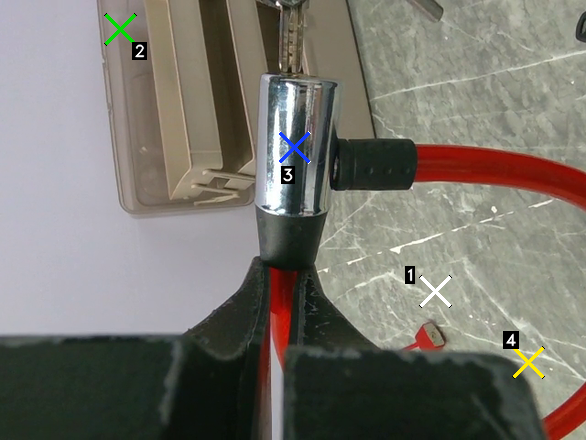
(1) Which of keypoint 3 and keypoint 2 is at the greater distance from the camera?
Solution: Keypoint 2.
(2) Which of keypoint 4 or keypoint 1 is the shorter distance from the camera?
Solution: It looks like keypoint 4 is nearer.
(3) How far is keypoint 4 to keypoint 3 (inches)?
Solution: The distance is about 15.9 in.
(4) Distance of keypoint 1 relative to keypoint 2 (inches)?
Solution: Best guess: 26.8 in.
